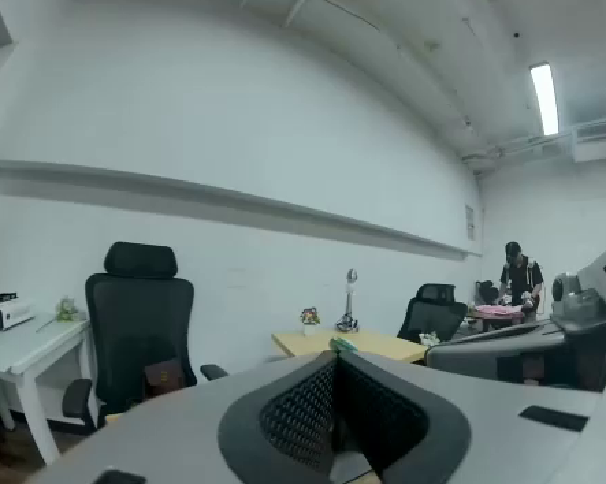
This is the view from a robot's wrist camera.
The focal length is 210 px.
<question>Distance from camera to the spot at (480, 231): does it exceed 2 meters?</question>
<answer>yes</answer>
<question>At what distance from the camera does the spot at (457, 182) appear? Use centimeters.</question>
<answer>From the viewpoint of this photo, the spot at (457, 182) is 255.2 centimeters away.</answer>
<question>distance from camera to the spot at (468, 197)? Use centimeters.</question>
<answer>Seen from the camera, the spot at (468, 197) lies at a depth of 272.9 centimeters.</answer>
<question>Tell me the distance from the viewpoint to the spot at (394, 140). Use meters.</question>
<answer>Seen from the camera, the spot at (394, 140) lies at a depth of 1.861 meters.</answer>
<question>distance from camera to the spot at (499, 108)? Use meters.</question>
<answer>The camera is separated from the spot at (499, 108) by 1.703 meters.</answer>
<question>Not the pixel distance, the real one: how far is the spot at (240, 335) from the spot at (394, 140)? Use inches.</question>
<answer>The actual distance between the spot at (240, 335) and the spot at (394, 140) is close to 86.3 inches.</answer>
